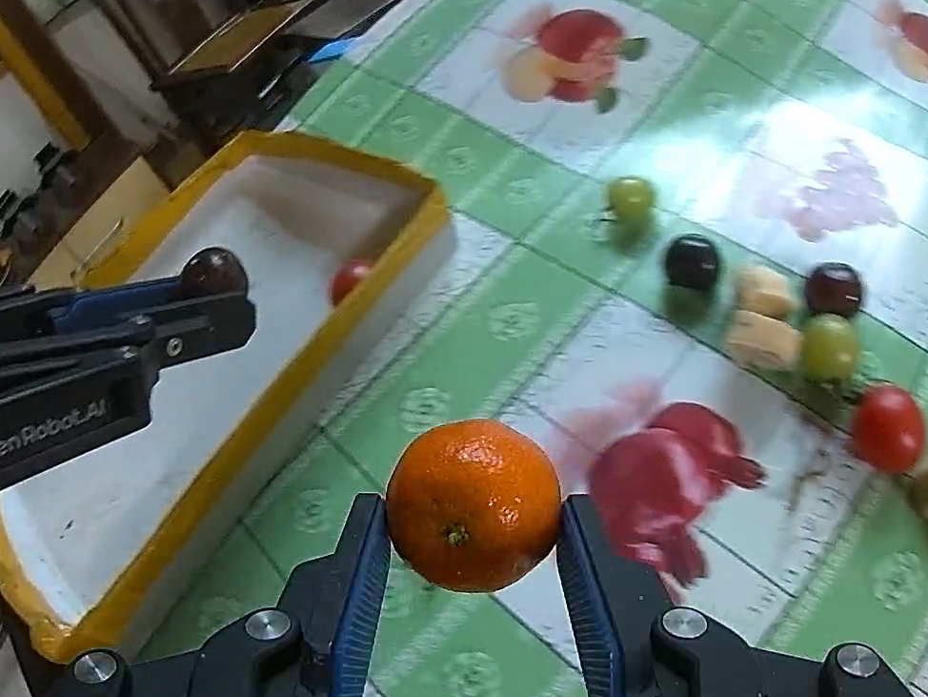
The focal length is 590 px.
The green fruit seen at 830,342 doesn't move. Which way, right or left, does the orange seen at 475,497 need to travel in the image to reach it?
Right.
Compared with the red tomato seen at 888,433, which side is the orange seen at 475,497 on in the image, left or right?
Left.
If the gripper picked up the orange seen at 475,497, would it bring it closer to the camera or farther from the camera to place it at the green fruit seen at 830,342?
Farther.
